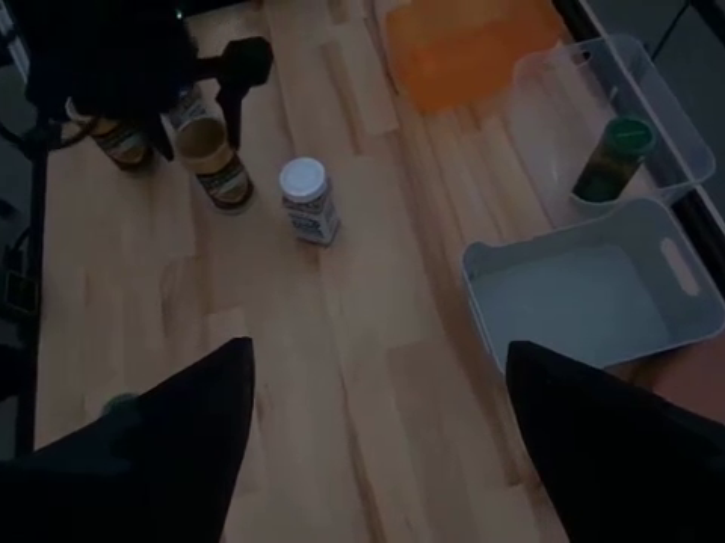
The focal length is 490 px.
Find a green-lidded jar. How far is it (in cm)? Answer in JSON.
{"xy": [629, 141], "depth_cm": 44.6}
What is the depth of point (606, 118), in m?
0.59
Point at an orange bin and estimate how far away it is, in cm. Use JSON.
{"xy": [461, 39], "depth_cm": 65.7}
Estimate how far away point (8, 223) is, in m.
1.72
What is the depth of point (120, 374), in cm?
53.0
